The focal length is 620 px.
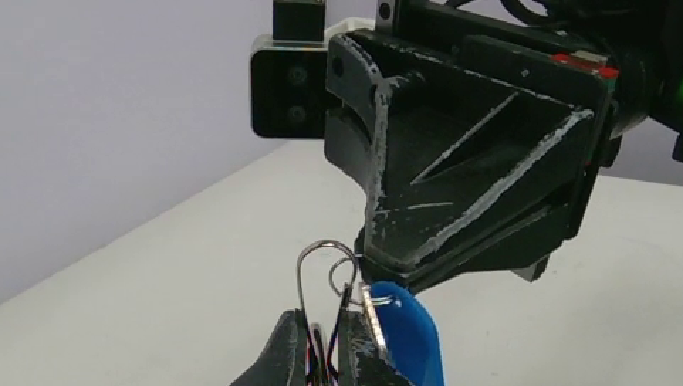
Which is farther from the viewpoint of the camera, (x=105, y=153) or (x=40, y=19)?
(x=105, y=153)

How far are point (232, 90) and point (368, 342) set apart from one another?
2.693 ft

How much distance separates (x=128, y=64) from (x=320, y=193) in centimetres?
28.8

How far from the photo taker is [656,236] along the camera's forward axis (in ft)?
2.037

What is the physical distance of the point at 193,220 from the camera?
0.817 meters

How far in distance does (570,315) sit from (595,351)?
0.157ft

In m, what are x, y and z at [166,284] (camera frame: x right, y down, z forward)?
(-0.195, 0.102, 0.677)

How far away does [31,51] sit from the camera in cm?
67.5

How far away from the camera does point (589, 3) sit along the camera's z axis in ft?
0.843

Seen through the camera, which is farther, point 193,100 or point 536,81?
point 193,100

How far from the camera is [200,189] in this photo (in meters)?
0.890

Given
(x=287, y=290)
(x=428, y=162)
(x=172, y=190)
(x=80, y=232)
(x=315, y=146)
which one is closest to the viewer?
(x=428, y=162)

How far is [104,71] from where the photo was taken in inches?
29.38

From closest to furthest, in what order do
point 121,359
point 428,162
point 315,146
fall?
1. point 428,162
2. point 121,359
3. point 315,146

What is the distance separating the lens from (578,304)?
1.776 feet

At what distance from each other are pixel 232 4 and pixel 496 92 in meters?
0.742

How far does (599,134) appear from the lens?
0.189 meters

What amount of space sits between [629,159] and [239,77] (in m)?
0.542

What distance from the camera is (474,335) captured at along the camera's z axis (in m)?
0.523

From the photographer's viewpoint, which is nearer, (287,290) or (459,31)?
(459,31)

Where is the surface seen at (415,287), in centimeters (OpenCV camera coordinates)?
(1.7, 2.2, 14.4)

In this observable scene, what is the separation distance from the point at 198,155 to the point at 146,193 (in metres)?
0.095

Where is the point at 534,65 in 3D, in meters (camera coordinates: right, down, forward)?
(0.059, -0.038, 0.192)
